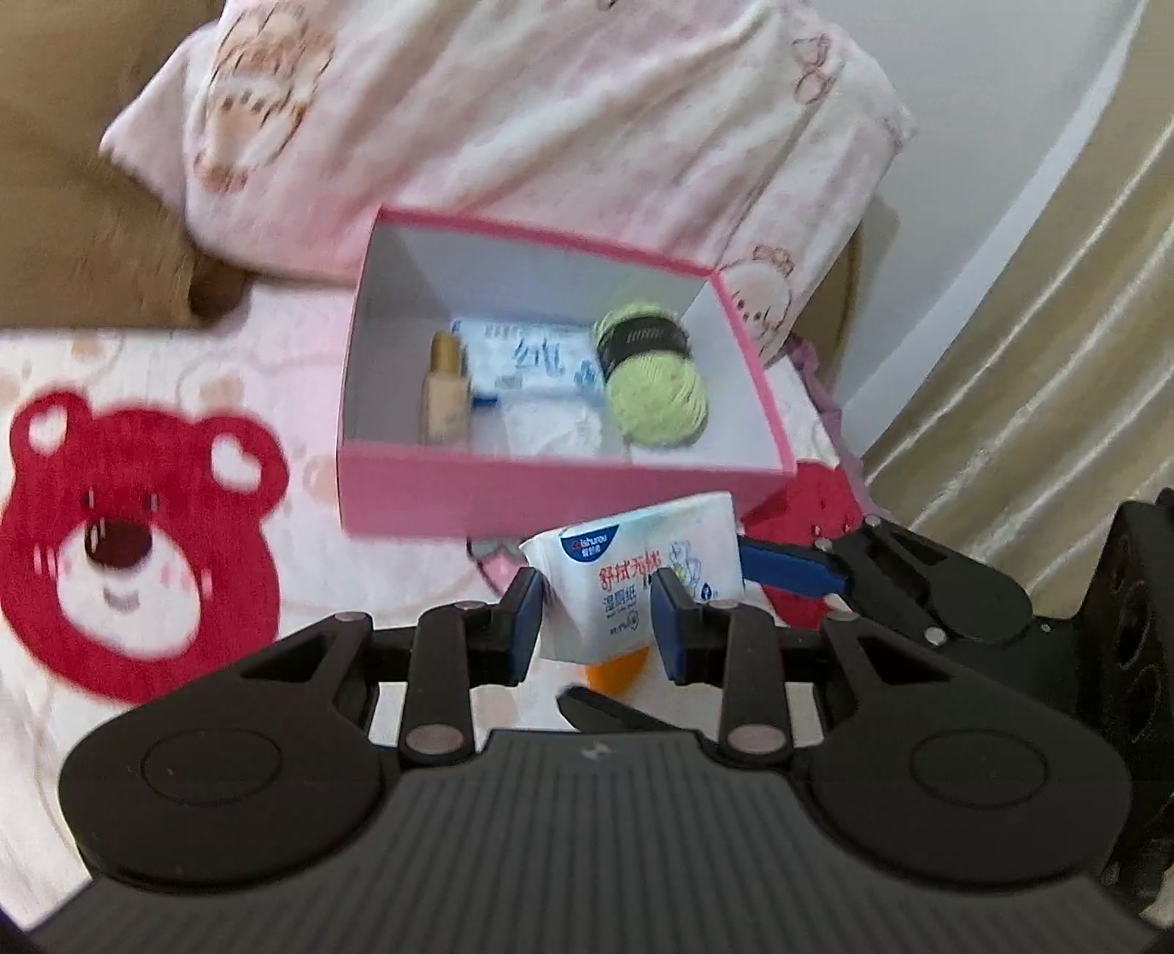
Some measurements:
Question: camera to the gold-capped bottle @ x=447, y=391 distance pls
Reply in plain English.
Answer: Somewhere near 36.1 centimeters.

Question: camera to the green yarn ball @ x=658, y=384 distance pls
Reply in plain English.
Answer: Somewhere near 39.9 centimeters.

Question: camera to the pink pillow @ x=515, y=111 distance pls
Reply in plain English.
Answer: Somewhere near 34.4 centimeters.

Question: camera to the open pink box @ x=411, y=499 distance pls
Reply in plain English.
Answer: Somewhere near 28.5 centimeters.

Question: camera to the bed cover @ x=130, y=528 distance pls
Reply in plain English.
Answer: Somewhere near 24.6 centimeters.

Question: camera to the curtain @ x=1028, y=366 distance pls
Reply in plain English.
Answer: Somewhere near 55.9 centimeters.

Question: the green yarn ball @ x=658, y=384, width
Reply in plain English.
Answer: About 7.1 centimeters, judging by the image.

